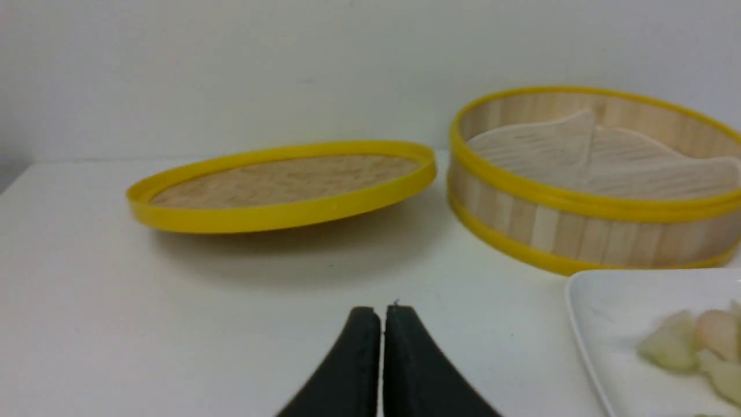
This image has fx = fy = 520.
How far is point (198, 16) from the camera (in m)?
0.508
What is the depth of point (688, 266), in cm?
38.9
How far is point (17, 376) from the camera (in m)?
0.300
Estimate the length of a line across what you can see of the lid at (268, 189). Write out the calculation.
True size ≈ 21.5 cm
Opposite edges: (130, 206), (435, 169)
Size in pixels = √((435 - 130)² + (206 - 169)²) = 307 px
